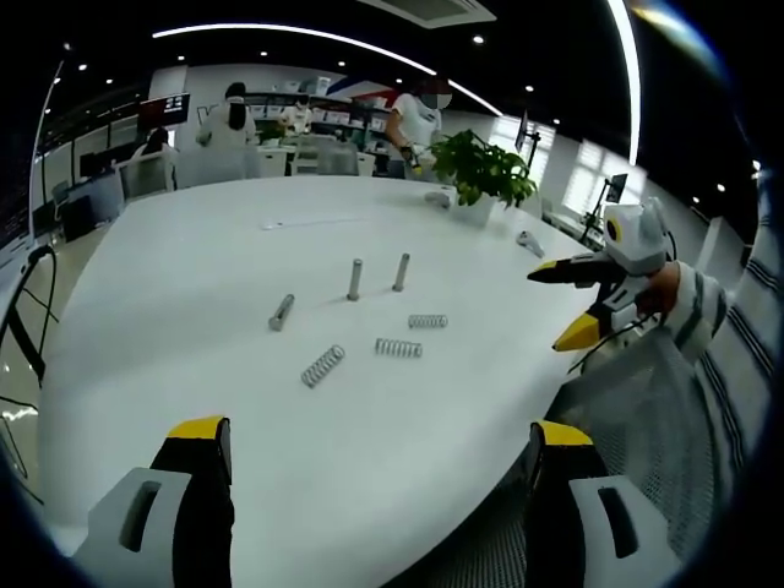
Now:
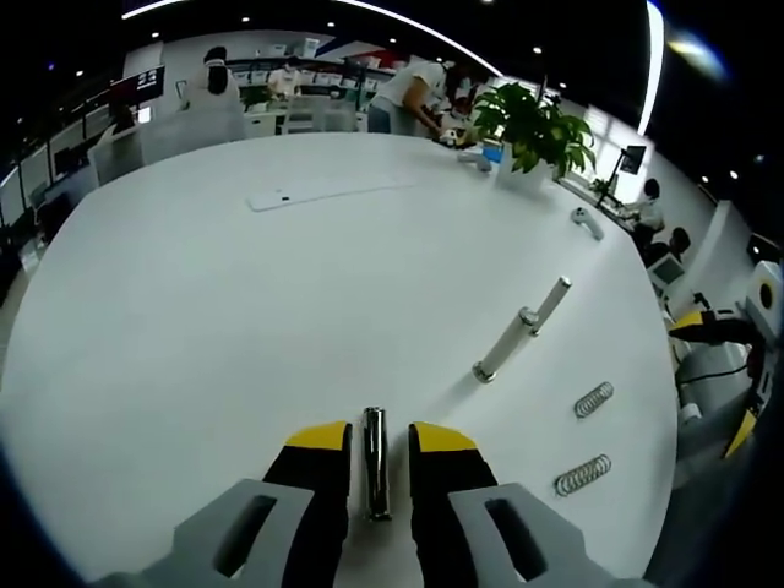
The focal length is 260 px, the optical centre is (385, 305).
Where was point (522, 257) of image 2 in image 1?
[424, 259]
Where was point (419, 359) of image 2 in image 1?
[322, 290]
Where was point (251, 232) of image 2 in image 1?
[258, 240]
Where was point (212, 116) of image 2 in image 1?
[231, 154]
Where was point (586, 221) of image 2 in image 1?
[529, 242]
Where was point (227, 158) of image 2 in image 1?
[244, 193]
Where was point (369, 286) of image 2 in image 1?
[311, 264]
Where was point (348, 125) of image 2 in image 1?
[350, 164]
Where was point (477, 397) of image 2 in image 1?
[344, 306]
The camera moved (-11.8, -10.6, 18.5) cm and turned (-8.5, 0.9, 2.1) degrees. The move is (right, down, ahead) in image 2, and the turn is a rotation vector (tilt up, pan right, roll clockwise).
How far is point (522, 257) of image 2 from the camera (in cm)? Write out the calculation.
In image 1: (424, 259)
Lens distortion: too large to triangulate
Depth by eye ~ 31.0 cm
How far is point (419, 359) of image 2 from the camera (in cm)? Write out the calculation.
In image 1: (322, 290)
Lens distortion: small
With the camera's turn undone = (322, 290) rotated by (8.5, -0.9, -2.1) degrees = (315, 253)
Parallax in y = 253 - 359 = -106 px
Pixels from centre = 253 - 305 = -52 px
Depth = (focal length * move down - pixels from centre * move ahead) / parallax = (260 * (-10.6) - (-52) * 18.5) / (-106) = (-2756 - (-962)) / (-106) = -1794 / (-106) = 16.9 cm
